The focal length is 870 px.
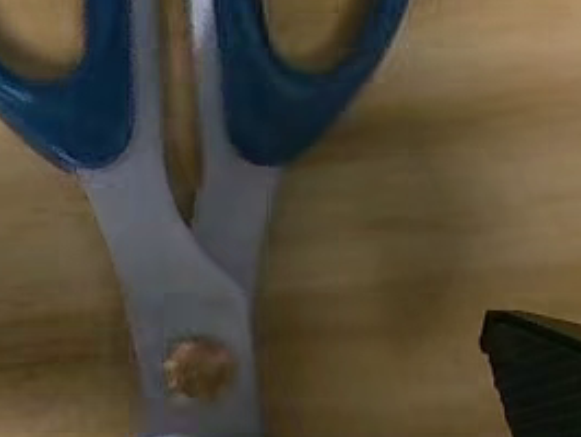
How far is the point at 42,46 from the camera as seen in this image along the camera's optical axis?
0.119 m

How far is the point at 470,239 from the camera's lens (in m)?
0.133

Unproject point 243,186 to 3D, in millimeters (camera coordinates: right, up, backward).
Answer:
(-7, 4, -123)

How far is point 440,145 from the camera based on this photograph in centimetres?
13.4

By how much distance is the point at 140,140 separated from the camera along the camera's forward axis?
0.392ft

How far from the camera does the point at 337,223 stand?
12.8cm

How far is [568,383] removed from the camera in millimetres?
93

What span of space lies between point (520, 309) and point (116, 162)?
63 millimetres

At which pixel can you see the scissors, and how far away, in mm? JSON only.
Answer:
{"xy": [184, 127], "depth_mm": 122}

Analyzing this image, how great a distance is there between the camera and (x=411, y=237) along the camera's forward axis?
5.13 inches

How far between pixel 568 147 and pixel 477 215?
0.019 metres

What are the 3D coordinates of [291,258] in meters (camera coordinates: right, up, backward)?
(0.000, -0.006, -0.126)

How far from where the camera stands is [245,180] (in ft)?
0.404

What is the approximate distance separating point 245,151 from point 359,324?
0.030 metres

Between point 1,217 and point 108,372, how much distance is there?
0.026 metres
